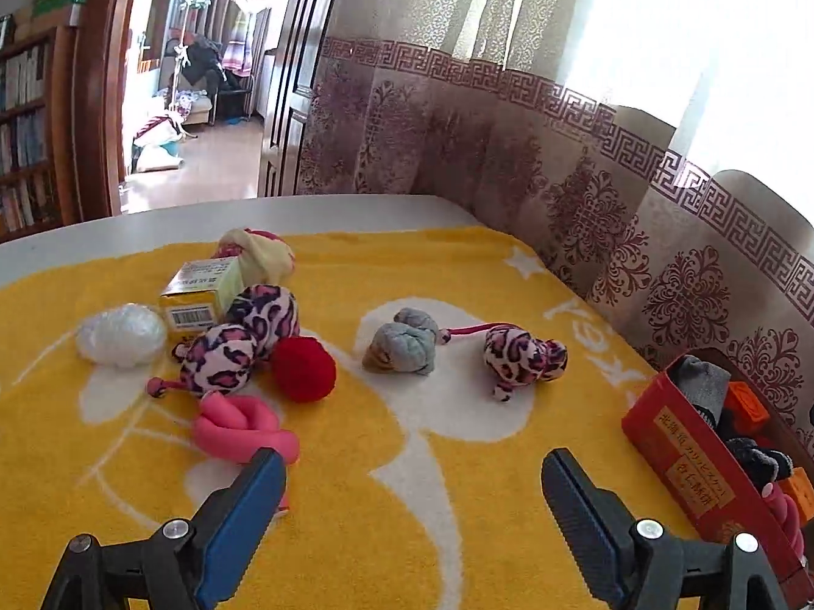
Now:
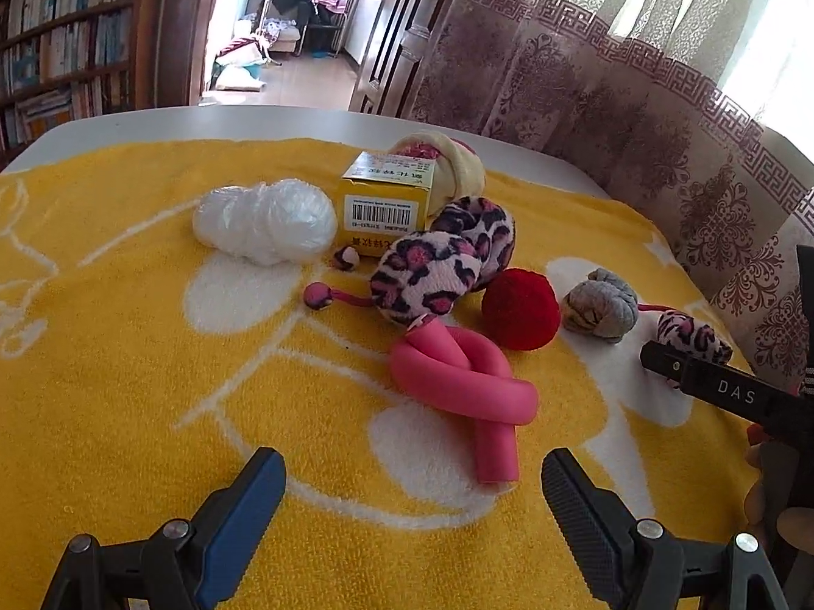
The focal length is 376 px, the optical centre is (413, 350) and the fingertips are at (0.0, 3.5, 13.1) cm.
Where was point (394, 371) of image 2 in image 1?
[193, 436]
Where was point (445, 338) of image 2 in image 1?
[224, 407]
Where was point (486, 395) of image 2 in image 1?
[255, 446]
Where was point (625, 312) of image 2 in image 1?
[410, 347]
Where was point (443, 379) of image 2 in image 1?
[222, 438]
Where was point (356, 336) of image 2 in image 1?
[181, 412]
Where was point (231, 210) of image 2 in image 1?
[95, 335]
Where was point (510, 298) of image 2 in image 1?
[280, 364]
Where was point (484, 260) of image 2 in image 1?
[261, 338]
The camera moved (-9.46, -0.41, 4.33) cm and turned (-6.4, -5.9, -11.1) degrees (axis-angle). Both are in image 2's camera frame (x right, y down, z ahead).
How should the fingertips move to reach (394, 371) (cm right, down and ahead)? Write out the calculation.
Same point in image 1: (193, 436)
Lens distortion: too large to triangulate
Depth ~ 14.0 cm
Right of the camera = (x - centre x) * depth / focal length = (394 - 413) * 14.0 / 376 = -0.7 cm
Down from the camera = (y - centre y) * depth / focal length = (371 - 350) * 14.0 / 376 = 0.8 cm
From the fingertips = (right, down, depth) - fingertips = (-0.7, 0.8, 14.0) - (0.0, 3.5, 13.1) = (-0.7, -2.7, 0.9) cm
Between the fingers? no
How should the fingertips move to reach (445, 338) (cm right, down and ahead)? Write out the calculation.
Same point in image 1: (224, 407)
Lens distortion: too large to triangulate
Depth ~ 14.4 cm
Right of the camera = (x - centre x) * depth / focal length = (445 - 413) * 14.4 / 376 = 1.2 cm
Down from the camera = (y - centre y) * depth / focal length = (338 - 350) * 14.4 / 376 = -0.5 cm
From the fingertips = (right, down, depth) - fingertips = (1.2, -0.5, 14.4) - (0.0, 3.5, 13.1) = (1.2, -4.0, 1.3) cm
Between the fingers? no
